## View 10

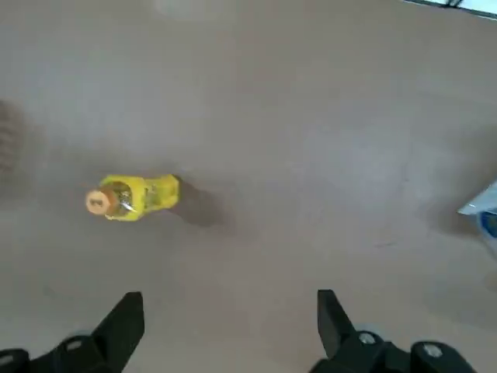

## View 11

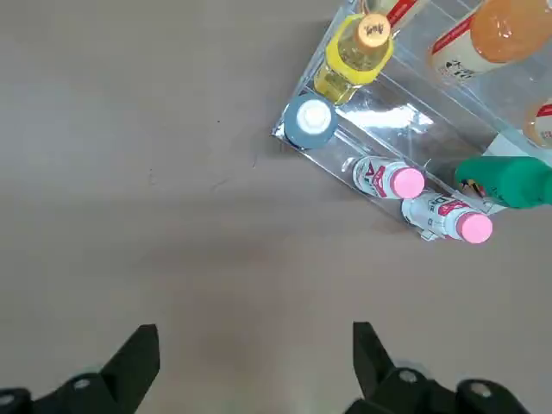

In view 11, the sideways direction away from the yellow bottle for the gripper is left.
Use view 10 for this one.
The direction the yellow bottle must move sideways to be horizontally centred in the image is right.
